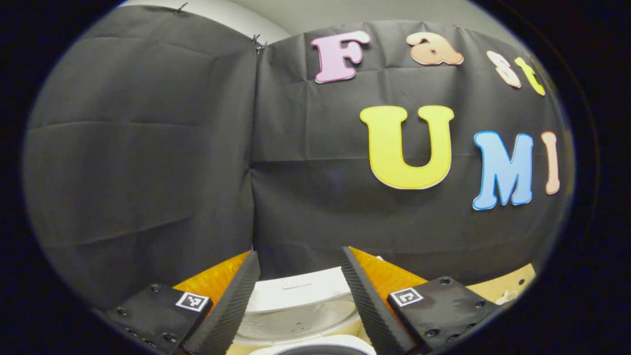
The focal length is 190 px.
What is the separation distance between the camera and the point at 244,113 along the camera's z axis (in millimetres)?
834

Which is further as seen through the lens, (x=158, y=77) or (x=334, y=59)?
(x=334, y=59)

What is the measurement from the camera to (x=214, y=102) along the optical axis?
0.675 meters

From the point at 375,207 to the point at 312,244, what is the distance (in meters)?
0.321

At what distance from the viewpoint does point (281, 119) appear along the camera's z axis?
81.4 centimetres

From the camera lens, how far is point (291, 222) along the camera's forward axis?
2.545 feet

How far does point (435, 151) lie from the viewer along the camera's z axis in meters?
0.548

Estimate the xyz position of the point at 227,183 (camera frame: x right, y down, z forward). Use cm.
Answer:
(-39.0, 3.2, 75.4)

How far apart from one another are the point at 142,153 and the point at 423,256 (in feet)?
3.629

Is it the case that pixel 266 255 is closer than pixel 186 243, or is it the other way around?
pixel 186 243

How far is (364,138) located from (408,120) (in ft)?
0.617

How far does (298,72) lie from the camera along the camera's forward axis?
786 millimetres

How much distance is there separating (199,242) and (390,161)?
2.713 feet

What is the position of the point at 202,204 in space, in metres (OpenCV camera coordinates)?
(-0.454, 0.128, 0.638)

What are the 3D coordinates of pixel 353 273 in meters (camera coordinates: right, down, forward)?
(0.028, 0.076, 0.112)

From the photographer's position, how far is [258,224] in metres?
0.852

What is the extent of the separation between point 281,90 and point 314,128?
32.1cm

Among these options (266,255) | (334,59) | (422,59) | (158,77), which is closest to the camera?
(158,77)

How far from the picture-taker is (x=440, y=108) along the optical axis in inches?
20.74

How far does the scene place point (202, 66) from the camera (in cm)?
57.8

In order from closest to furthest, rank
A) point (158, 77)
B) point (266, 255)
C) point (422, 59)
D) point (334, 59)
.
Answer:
point (158, 77) < point (422, 59) < point (334, 59) < point (266, 255)

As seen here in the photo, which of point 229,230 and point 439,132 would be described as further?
point 229,230

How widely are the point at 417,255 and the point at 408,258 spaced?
4.2 centimetres
